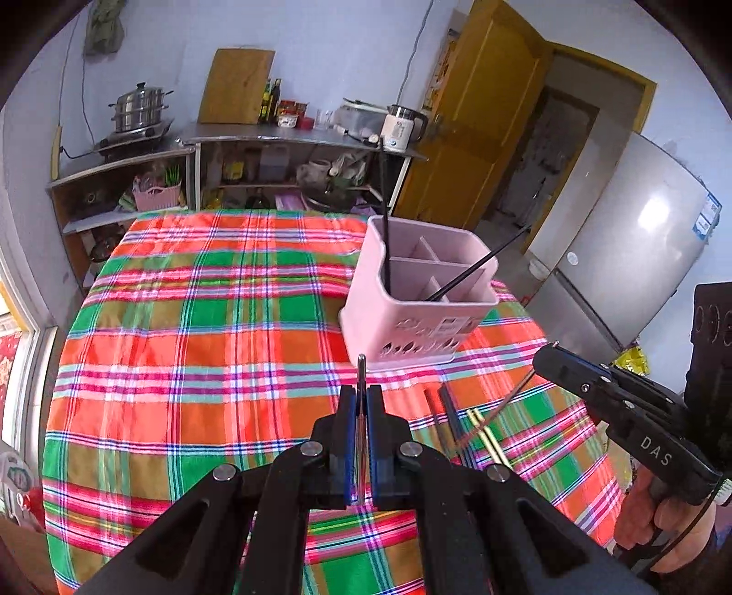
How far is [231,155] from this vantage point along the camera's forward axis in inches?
45.18

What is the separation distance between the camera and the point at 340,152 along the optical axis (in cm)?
141.2

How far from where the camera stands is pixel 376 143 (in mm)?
1199

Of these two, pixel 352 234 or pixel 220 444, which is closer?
pixel 220 444

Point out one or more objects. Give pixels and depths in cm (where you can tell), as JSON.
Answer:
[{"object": "thin chopstick", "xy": [362, 366]}, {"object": "pink utensil basket", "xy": [414, 316], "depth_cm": 26.2}, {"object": "round table", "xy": [206, 321], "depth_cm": 29.1}, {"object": "fridge", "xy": [641, 238]}, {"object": "yellow door", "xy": [481, 115], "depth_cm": 124.6}, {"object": "kettle", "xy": [403, 128], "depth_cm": 110.9}]

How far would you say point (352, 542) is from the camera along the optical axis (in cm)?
18.6

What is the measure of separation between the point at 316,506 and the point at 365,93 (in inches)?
72.04

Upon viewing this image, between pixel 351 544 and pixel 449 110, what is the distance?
68.82 inches

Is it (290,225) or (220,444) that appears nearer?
(220,444)

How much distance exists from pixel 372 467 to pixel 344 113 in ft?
5.377

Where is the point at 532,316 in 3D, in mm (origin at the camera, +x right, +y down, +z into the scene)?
(801, -21, 1160)

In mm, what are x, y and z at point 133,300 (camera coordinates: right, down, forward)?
(-295, -25, 273)

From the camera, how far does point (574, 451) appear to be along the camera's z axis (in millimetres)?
296

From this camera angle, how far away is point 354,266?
425 mm

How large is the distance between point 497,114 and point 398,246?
5.722ft

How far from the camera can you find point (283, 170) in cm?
133.1

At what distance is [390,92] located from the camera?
51.03 inches

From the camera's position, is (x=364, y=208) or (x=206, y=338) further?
(x=364, y=208)
